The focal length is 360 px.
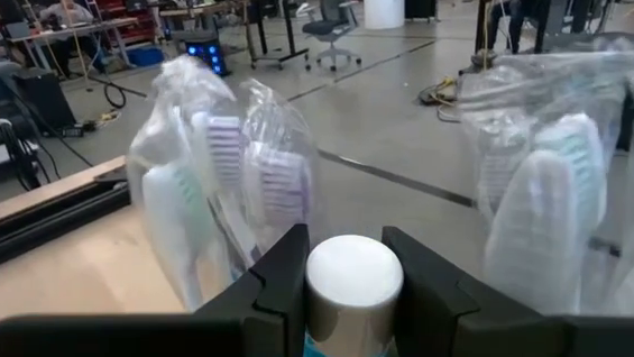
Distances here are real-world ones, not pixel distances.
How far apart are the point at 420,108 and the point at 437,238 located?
161.6 centimetres

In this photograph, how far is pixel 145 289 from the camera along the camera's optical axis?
329mm

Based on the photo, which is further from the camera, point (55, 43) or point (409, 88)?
point (55, 43)

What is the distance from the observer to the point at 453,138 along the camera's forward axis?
2446 mm

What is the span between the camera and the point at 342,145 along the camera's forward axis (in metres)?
2.55

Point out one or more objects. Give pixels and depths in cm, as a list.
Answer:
- white cap [355,269]: 8.3 cm

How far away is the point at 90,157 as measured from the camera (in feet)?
9.40

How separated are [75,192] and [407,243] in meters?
0.51

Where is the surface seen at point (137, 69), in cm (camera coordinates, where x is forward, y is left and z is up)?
(547.2, 274.0, 166.8)

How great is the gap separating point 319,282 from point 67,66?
6.37 metres

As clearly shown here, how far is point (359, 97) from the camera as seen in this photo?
338.4 cm

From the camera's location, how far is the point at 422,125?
8.802 feet

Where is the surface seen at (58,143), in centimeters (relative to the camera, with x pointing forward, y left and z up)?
(322.1, 233.3, 31.9)

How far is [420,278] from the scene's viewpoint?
74mm

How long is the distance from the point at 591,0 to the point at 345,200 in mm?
2040

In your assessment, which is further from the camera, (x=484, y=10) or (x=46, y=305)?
(x=484, y=10)

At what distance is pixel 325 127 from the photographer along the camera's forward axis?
286.9cm

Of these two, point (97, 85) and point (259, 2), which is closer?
point (259, 2)
